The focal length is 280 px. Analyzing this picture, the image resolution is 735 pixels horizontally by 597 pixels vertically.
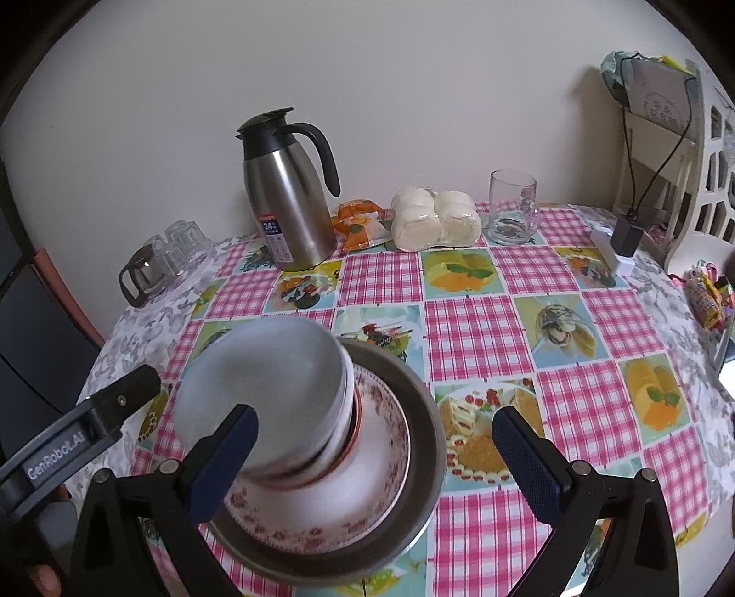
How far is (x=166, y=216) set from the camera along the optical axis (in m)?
0.60

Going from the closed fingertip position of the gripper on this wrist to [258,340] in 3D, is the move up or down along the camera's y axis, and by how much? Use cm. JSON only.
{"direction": "up", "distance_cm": 2.5}

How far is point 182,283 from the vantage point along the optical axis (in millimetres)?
526

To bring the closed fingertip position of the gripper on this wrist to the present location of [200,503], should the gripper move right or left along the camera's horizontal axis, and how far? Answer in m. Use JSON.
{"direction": "left", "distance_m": 0.051}

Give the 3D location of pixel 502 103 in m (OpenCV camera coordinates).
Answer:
(0.266, -0.451, 0.400)

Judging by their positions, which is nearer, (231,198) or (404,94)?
(404,94)

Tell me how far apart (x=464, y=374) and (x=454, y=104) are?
51.0 cm

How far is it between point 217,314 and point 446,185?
1.731ft

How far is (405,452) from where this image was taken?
197 millimetres

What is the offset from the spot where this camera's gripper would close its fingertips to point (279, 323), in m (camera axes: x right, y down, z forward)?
(-0.065, -0.037, 0.058)

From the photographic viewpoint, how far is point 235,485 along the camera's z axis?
204 millimetres

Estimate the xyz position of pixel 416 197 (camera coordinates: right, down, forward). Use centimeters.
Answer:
(7.4, -21.4, 44.3)

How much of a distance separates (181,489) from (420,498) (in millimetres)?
162

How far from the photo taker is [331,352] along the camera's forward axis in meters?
0.16

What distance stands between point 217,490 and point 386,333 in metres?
0.29

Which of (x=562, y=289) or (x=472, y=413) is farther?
(x=562, y=289)

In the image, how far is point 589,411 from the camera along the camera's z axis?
23.0 cm

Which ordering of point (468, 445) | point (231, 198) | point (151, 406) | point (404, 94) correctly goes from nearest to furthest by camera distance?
1. point (468, 445)
2. point (151, 406)
3. point (404, 94)
4. point (231, 198)

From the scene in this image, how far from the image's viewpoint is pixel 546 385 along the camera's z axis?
264 mm

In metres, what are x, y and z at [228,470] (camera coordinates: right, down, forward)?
(-0.048, 0.049, 0.076)

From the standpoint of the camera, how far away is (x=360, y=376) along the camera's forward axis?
0.833 feet

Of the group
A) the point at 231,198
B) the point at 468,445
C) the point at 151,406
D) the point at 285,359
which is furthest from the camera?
the point at 231,198

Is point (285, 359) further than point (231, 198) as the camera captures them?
No

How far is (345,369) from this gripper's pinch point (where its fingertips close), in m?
0.03

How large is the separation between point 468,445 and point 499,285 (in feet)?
0.76

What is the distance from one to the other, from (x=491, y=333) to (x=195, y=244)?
65.0 centimetres

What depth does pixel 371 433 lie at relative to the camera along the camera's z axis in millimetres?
233
